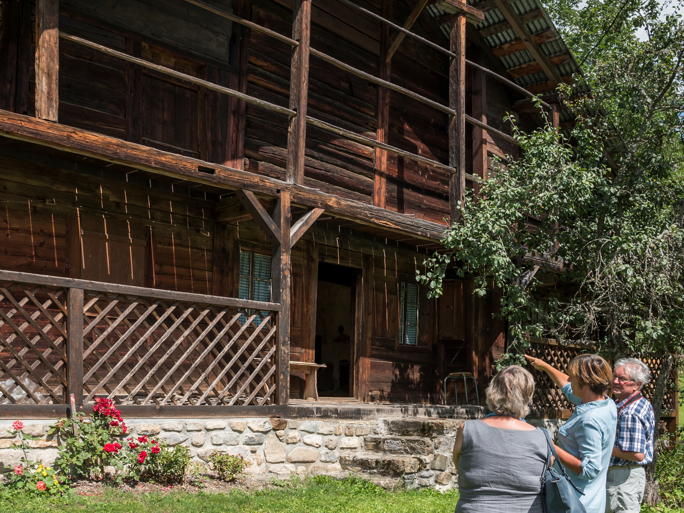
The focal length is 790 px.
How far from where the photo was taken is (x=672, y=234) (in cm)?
948

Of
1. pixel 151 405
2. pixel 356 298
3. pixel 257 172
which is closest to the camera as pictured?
pixel 151 405

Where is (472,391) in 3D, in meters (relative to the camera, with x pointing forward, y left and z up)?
(13.10, -2.15, -2.24)

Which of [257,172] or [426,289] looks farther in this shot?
[426,289]

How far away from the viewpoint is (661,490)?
11.1 metres

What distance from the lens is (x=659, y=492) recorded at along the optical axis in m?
10.8

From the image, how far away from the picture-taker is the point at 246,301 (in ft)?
26.7

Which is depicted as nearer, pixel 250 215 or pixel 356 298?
pixel 250 215

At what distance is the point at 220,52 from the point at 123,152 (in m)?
3.25

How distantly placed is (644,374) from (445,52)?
772 centimetres

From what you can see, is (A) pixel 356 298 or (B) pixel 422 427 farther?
(A) pixel 356 298

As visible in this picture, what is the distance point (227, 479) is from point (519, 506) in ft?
14.8

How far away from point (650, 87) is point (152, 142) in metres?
6.28

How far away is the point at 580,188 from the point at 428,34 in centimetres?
495

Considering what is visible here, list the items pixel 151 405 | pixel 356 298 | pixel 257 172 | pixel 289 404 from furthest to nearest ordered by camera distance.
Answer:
pixel 356 298, pixel 257 172, pixel 289 404, pixel 151 405

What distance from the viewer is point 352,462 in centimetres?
863

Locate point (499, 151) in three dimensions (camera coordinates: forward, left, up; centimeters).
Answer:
(1365, -265, 176)

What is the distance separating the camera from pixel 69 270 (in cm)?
869

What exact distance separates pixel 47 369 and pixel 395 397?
6333 mm

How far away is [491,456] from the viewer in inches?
138

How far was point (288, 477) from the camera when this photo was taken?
8157 mm

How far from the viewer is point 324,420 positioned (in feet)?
28.6

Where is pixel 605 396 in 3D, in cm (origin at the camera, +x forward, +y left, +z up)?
(406, -134, -71)
